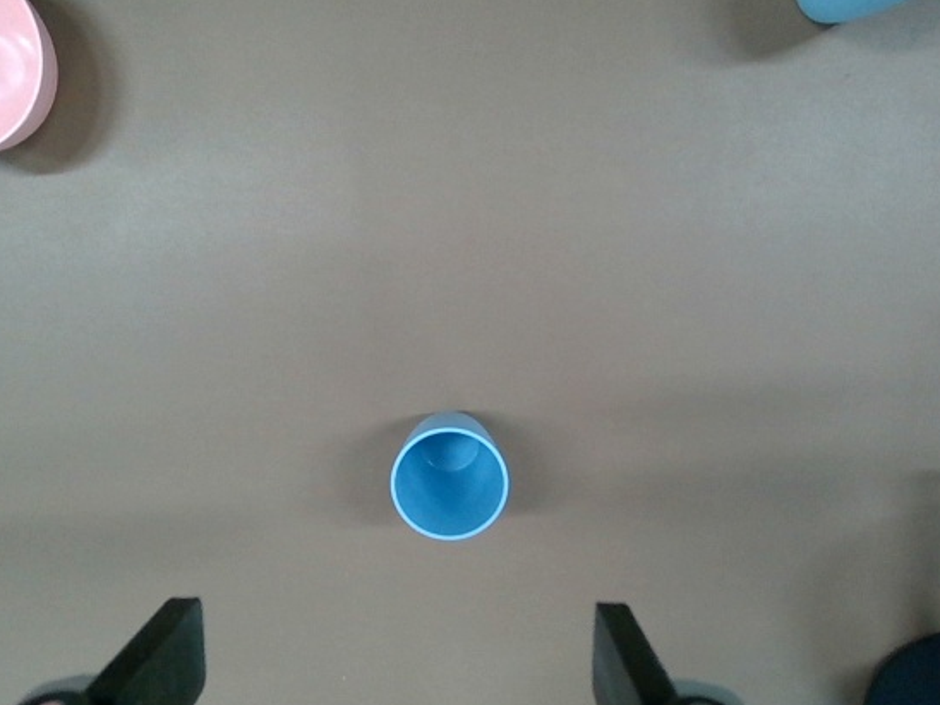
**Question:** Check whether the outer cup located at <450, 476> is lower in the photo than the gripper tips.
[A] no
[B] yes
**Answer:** A

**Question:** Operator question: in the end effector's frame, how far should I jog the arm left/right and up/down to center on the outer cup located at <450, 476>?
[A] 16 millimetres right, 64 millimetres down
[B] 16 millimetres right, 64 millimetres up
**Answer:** A

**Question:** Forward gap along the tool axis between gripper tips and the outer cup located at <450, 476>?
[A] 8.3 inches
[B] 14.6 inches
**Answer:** B

